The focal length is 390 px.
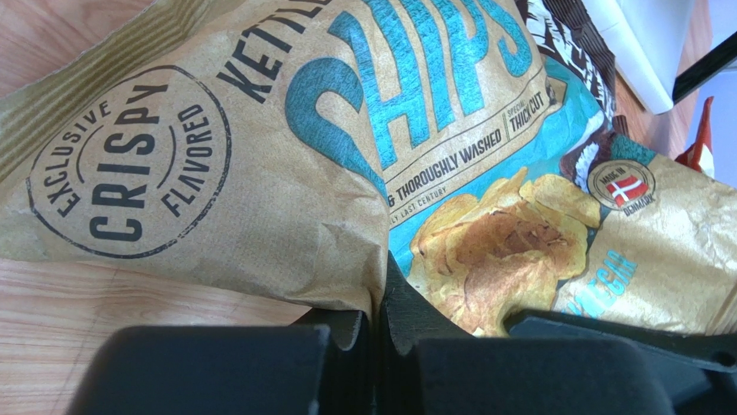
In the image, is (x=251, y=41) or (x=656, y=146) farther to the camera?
(x=656, y=146)

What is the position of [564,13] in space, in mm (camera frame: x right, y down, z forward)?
(131, -129, 251)

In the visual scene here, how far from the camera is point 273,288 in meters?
0.095

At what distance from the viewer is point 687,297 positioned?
0.160 meters

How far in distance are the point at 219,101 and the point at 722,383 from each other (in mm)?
209

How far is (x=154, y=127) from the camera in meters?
0.093

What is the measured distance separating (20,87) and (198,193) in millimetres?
67

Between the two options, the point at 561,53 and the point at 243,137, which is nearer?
the point at 243,137

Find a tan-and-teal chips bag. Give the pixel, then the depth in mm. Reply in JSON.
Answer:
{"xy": [260, 144], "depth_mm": 97}

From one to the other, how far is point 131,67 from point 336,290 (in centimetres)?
9.9

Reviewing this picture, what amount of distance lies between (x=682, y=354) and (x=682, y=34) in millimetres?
483

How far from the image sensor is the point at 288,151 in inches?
3.88

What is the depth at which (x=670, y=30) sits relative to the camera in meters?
0.424

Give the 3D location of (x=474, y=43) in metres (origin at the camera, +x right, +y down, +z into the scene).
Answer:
(0.035, -0.054, 0.125)

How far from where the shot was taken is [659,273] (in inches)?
6.36

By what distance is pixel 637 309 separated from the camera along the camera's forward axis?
16.1 centimetres

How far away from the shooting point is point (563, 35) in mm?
240

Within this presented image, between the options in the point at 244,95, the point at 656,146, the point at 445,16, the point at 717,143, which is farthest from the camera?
the point at 717,143
